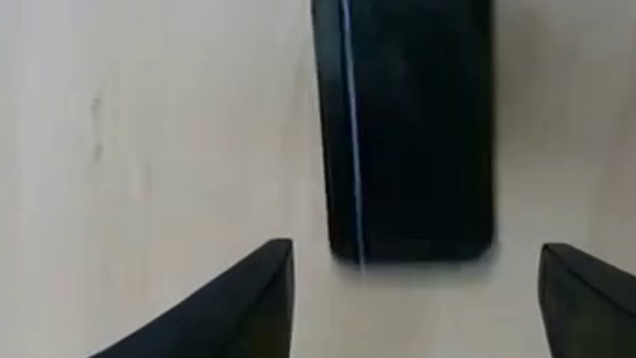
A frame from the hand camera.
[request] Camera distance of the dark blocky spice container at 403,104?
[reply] Its depth is about 10.5 centimeters.
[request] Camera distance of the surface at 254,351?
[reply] Its depth is about 8.0 centimeters.
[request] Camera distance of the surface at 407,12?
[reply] Its depth is about 10.1 centimeters.
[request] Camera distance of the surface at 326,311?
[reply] Its depth is about 20.7 centimeters.
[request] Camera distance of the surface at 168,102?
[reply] Its depth is about 19.4 centimeters.
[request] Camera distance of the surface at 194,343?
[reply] Its depth is about 6.8 centimeters.
